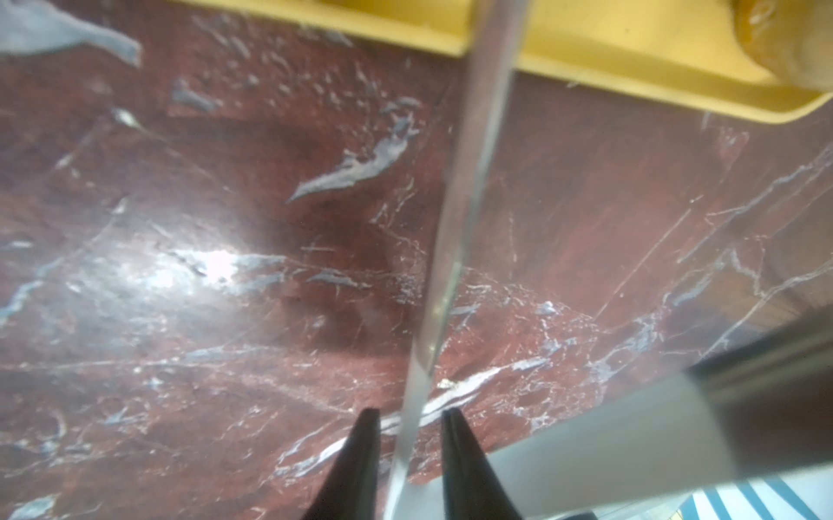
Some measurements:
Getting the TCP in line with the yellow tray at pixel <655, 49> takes 0.070 m right and 0.100 m up.
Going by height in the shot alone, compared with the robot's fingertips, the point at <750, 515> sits lower.
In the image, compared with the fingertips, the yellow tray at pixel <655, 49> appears higher.
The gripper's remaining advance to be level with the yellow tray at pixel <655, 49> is 0.039 m.
